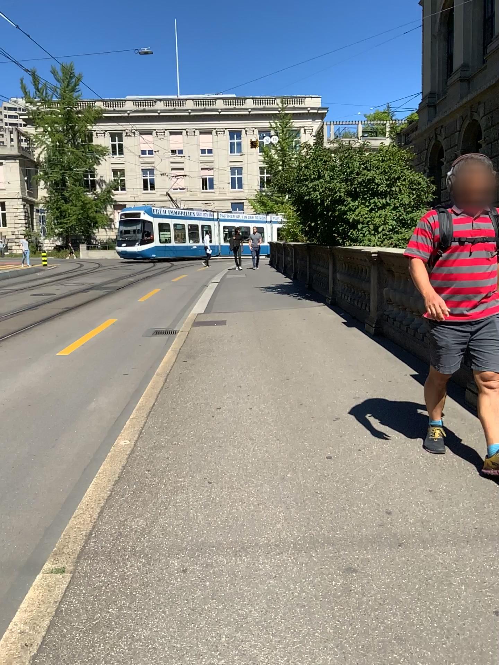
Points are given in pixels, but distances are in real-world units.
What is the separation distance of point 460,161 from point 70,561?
8.79 ft

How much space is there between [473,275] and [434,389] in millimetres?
1052

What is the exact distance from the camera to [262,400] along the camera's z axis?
448 cm

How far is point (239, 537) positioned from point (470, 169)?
2.14 meters

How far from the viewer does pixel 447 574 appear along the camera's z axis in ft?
7.04

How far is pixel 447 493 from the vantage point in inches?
109

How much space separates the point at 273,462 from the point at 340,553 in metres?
0.99

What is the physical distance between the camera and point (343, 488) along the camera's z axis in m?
2.89

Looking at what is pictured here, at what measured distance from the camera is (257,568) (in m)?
2.24

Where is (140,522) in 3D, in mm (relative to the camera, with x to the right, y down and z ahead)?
(-524, 912, 2639)

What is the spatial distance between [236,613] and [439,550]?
0.89 m

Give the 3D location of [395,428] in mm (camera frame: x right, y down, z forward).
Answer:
(976, 663, 3748)

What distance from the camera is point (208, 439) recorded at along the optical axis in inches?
144

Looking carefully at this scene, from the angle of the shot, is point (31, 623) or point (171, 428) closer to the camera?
point (31, 623)

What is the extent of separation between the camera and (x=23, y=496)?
10.4 feet

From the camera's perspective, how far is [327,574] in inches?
86.0

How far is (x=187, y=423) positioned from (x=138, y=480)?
90cm

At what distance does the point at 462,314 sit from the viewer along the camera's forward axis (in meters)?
3.02

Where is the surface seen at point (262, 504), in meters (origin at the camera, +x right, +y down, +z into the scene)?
(0.06, 0.86, 2.76)

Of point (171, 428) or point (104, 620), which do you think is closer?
point (104, 620)
